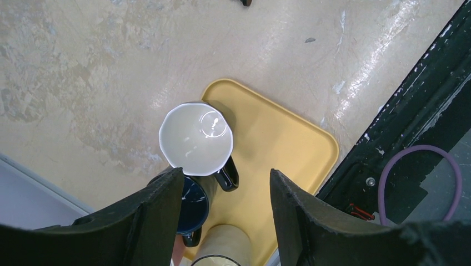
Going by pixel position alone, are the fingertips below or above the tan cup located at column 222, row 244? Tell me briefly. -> In the picture, the fingertips are above the tan cup located at column 222, row 244.
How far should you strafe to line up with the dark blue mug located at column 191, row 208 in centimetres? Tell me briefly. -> About 6.1 centimetres left.
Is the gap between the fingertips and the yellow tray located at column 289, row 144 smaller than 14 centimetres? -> No.
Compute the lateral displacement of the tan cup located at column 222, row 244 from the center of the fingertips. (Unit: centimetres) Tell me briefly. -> I'd say 1.6 centimetres left.
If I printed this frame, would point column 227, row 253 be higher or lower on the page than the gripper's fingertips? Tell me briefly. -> Point column 227, row 253 is lower in the frame.
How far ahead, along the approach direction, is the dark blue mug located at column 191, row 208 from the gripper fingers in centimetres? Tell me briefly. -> The dark blue mug located at column 191, row 208: 6.9 centimetres.
